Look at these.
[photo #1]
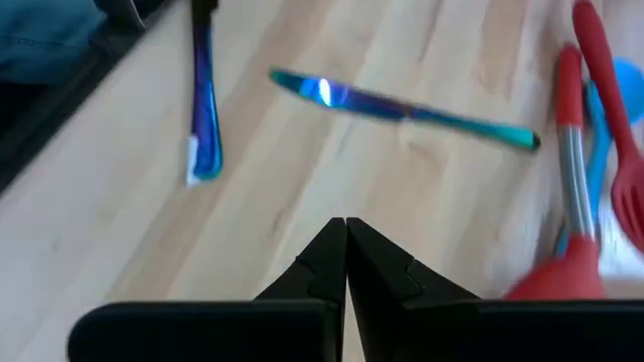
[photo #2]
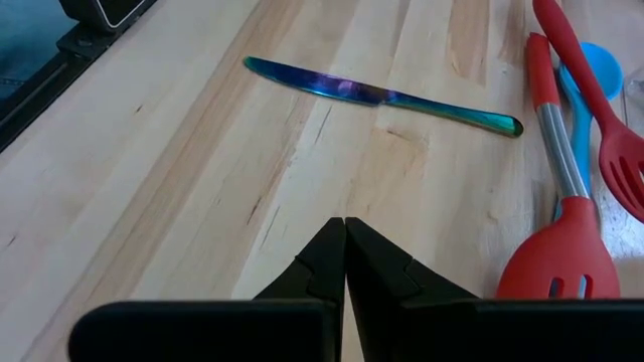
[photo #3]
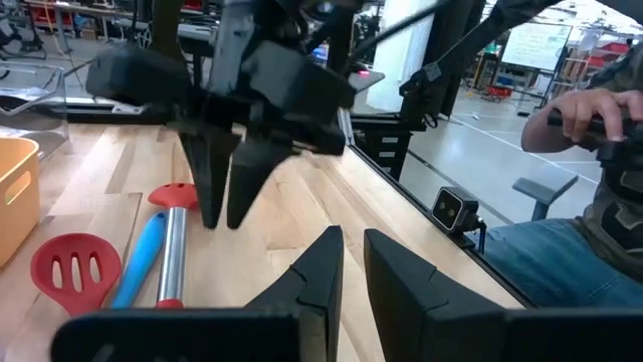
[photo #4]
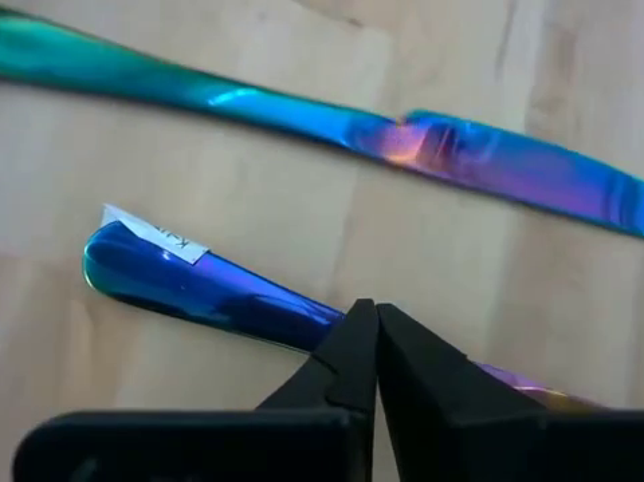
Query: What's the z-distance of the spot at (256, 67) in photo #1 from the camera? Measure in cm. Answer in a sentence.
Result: The distance between the camera and the spot at (256, 67) in photo #1 comes out to 23.1 cm.
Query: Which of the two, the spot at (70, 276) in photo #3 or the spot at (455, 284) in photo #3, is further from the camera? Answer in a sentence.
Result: Looking at the spot at (70, 276) in photo #3 and the spot at (455, 284) in photo #3, the one further back is the spot at (70, 276) in photo #3.
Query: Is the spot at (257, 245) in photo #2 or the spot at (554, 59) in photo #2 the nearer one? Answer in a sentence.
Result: Depth-wise, of the spot at (257, 245) in photo #2 and the spot at (554, 59) in photo #2, the nearer is the spot at (257, 245) in photo #2.
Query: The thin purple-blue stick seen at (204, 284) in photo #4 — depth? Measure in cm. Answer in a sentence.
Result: As far as I can tell, the thin purple-blue stick seen at (204, 284) in photo #4 is 11.9 cm from the camera.
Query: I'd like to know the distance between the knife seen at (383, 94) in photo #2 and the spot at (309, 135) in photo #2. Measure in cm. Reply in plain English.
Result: Straight-line distance, the knife seen at (383, 94) in photo #2 to the spot at (309, 135) in photo #2: 7.3 cm.
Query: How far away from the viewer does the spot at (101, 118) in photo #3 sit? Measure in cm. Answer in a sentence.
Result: From where the picture was taken, the spot at (101, 118) in photo #3 is about 59.8 cm away.
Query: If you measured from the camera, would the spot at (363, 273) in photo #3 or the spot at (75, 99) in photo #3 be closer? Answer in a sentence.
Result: Out of the spot at (363, 273) in photo #3 and the spot at (75, 99) in photo #3, closest to the camera is the spot at (363, 273) in photo #3.
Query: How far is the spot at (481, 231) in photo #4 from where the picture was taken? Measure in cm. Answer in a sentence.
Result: Measured from the camera, the spot at (481, 231) in photo #4 is 14.4 cm away.
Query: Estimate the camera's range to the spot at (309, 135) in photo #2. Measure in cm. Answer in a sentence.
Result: The spot at (309, 135) in photo #2 sits 22.2 cm from the camera.
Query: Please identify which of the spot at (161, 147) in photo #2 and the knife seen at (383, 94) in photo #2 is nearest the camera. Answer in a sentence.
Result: From the camera's viewpoint, the closer of the spot at (161, 147) in photo #2 and the knife seen at (383, 94) in photo #2 is the spot at (161, 147) in photo #2.
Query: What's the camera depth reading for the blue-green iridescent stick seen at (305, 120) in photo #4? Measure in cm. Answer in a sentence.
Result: The blue-green iridescent stick seen at (305, 120) in photo #4 sits 13.8 cm from the camera.
